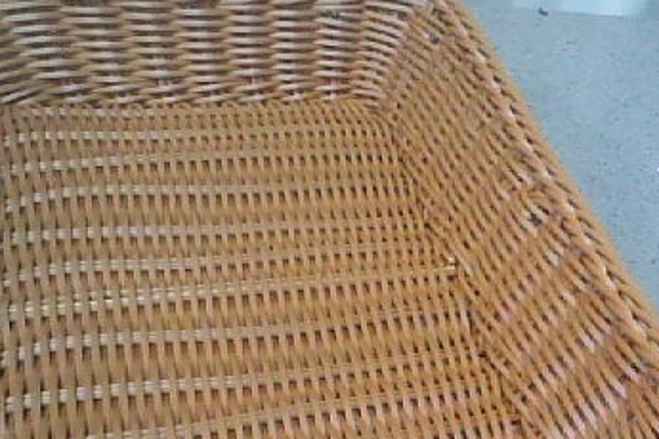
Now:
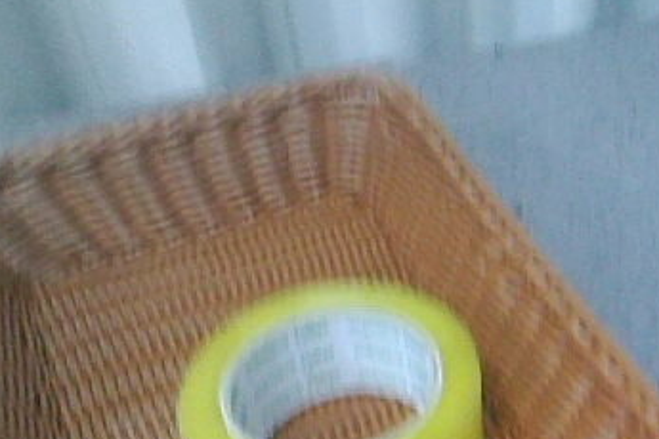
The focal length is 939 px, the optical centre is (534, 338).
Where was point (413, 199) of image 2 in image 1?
[439, 118]
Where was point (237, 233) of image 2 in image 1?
[238, 112]
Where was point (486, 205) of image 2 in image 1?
[522, 134]
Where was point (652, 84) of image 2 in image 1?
out of view
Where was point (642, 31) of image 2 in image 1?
out of view
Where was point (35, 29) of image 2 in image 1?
out of view
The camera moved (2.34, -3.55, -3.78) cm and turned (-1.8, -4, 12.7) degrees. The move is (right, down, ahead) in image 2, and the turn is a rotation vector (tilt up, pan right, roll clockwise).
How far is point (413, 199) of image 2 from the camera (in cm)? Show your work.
Same point in image 1: (439, 118)
Lens distortion: small
With the camera's turn undone = (439, 118) rotated by (1.8, 4, -12.7) degrees = (455, 108)
Shift in y = 108 − 199 = -91 px
Pixels from centre = 108 − 338 = -230 px
Depth = (focal length × move down − pixels from centre × move ahead) ÷ shift = (939 × (-3.55) − (-230) × (-3.78)) ÷ (-91) = (-3333.45 − 869.4) ÷ (-91) = -4202.85 ÷ (-91) = 46.2 cm
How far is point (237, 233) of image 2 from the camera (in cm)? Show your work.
Same point in image 1: (238, 112)
Lens distortion: small
With the camera's turn undone = (238, 112) rotated by (1.8, 4, -12.7) degrees = (262, 149)
Shift in y = 149 − 233 = -84 px
Pixels from centre = 149 − 338 = -189 px
Depth = (focal length × move down − pixels from centre × move ahead) ÷ shift = (939 × (-3.55) − (-189) × (-3.78)) ÷ (-84) = (-3333.45 − 714.42) ÷ (-84) = -4047.87 ÷ (-84) = 48.2 cm
